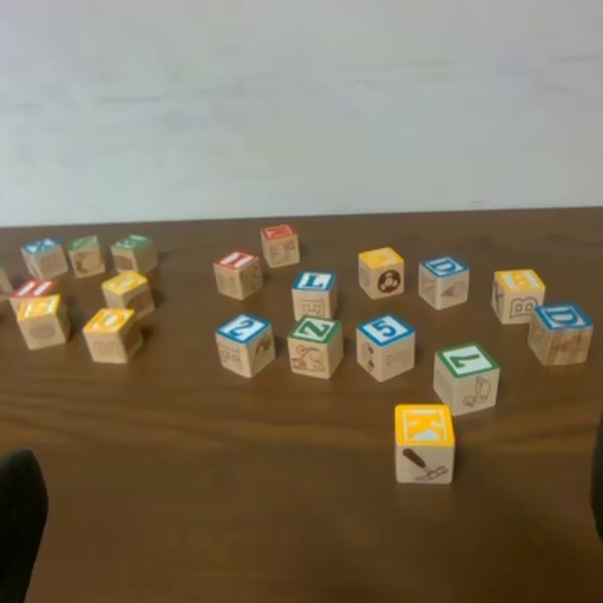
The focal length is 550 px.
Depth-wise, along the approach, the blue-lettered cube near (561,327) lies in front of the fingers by 247 mm.
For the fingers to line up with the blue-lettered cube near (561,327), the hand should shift 165 mm to the right.
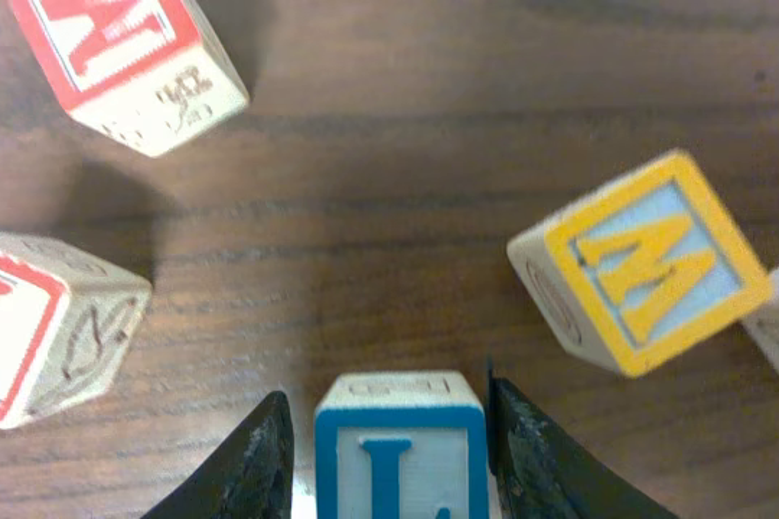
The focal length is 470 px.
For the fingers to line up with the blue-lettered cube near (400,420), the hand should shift 4 mm to the right.
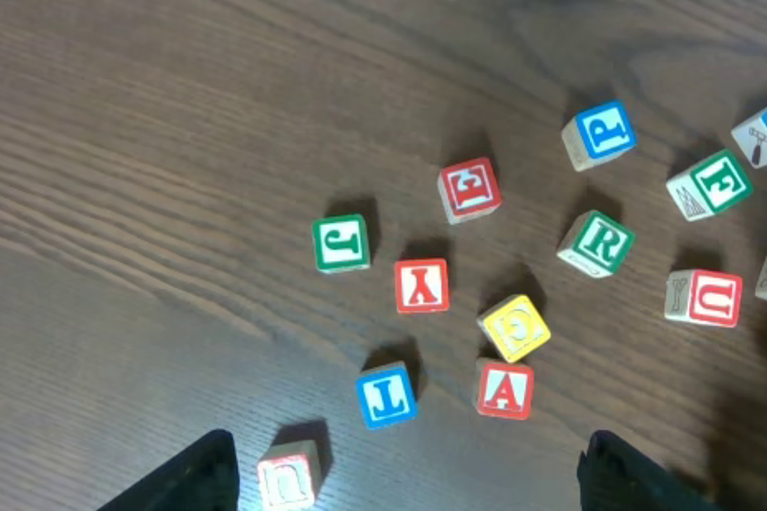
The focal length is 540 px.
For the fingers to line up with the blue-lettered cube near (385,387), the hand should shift 11 mm to the left.
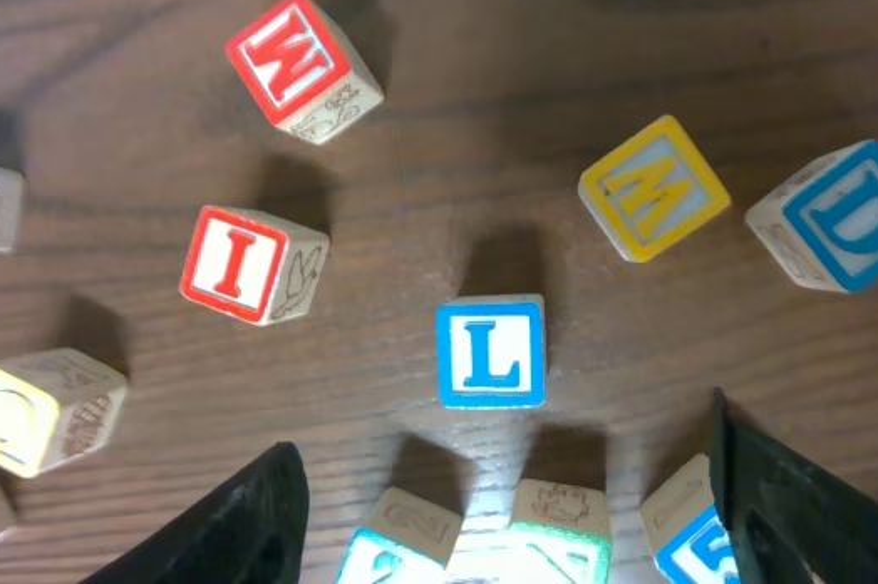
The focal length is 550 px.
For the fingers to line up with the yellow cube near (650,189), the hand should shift 42 mm to the right.
